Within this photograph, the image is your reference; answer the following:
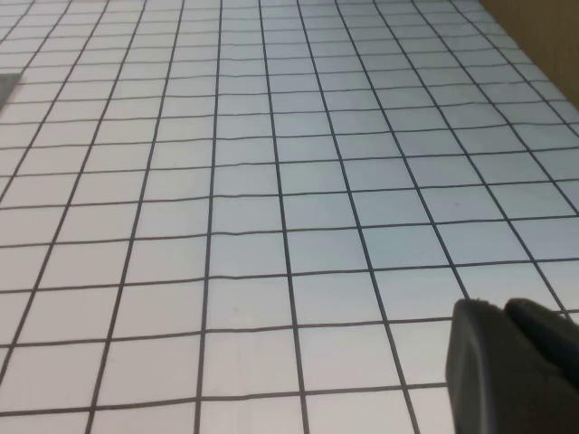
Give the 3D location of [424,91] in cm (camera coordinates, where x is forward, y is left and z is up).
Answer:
(47.8, -12.2, 11.5)

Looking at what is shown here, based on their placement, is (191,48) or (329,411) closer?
(329,411)

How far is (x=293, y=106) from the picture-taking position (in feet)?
1.512

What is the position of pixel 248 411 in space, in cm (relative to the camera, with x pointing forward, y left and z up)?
(24.6, 1.6, -8.4)

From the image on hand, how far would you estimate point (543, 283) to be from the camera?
0.305 meters

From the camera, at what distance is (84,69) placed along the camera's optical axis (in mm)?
517

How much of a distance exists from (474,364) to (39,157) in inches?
14.98

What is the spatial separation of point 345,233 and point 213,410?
13.8cm

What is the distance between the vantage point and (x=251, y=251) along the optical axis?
0.325 metres

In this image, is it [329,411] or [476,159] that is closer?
[329,411]

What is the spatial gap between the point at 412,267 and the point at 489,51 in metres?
0.321

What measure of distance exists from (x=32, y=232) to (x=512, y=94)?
39.2cm

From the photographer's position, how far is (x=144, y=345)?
0.274 m

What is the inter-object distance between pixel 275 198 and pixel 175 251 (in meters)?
0.078

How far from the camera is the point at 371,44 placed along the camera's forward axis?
1.825 feet

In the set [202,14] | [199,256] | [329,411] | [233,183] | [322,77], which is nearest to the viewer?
[329,411]

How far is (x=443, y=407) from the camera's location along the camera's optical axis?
0.812 ft

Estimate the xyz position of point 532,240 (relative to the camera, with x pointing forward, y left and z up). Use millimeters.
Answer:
(331, -149, -10)

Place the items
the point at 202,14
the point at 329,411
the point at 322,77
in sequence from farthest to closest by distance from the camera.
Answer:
the point at 202,14, the point at 322,77, the point at 329,411

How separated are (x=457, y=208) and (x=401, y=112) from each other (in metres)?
0.126

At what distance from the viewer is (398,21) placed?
1.981 feet

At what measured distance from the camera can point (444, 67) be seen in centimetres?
51.4

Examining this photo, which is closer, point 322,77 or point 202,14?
point 322,77
